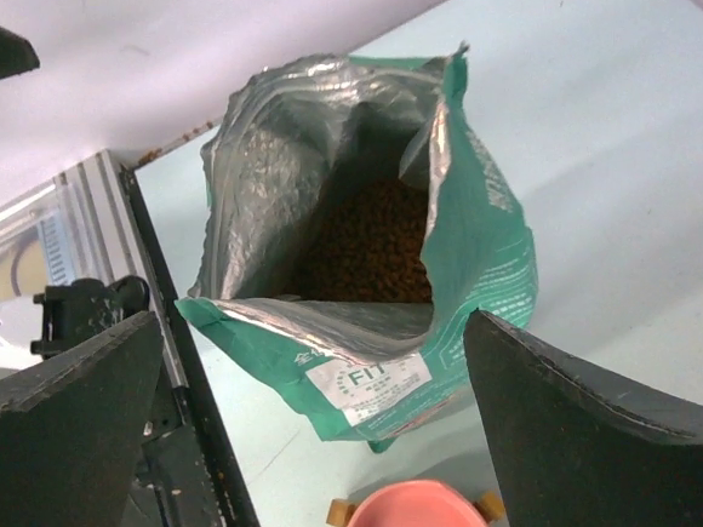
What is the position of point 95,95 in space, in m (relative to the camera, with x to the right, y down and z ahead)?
(-0.330, -0.216, 0.643)

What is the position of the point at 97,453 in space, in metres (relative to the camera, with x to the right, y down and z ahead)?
(-0.051, 0.038, 0.101)

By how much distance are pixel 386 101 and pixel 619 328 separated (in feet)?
1.291

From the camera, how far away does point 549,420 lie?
0.326ft

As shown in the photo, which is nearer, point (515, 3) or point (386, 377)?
point (386, 377)

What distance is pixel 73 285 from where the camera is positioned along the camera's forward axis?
47.8cm

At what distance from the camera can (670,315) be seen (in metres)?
0.513

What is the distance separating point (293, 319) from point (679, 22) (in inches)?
26.60

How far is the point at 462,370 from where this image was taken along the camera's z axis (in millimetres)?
306

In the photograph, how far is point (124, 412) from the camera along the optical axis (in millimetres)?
116

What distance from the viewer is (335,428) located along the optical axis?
294 mm

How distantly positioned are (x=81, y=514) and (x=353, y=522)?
1.276 ft

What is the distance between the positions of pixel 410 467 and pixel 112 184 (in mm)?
525

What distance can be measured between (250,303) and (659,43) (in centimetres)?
65.0

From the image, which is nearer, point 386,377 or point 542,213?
point 386,377

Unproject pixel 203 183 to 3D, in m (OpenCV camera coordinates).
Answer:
(-0.196, -0.105, 0.670)

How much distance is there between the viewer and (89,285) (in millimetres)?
483

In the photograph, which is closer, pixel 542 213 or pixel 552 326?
pixel 552 326

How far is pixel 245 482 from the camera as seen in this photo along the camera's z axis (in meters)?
0.521

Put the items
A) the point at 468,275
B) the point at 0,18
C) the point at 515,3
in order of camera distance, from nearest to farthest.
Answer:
1. the point at 468,275
2. the point at 0,18
3. the point at 515,3

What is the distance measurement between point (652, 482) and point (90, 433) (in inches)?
3.74

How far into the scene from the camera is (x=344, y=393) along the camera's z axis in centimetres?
26.9

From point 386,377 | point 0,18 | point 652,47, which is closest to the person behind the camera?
point 386,377
